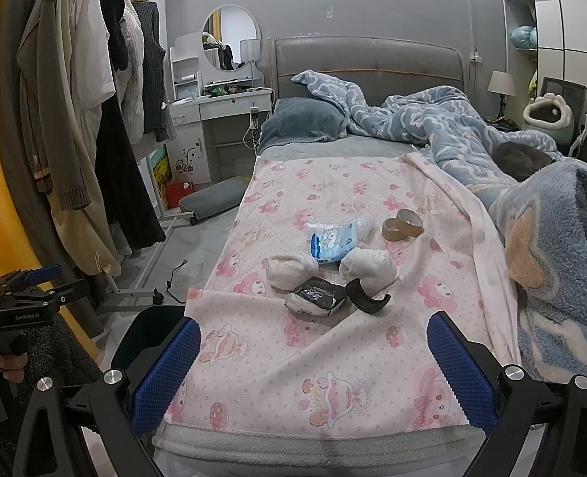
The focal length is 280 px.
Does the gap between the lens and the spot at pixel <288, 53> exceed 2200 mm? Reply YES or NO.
NO
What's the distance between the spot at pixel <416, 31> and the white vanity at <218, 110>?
1633 mm
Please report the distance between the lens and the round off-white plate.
I can't tell, because I don't see any round off-white plate.
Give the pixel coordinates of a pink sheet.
<314, 355>
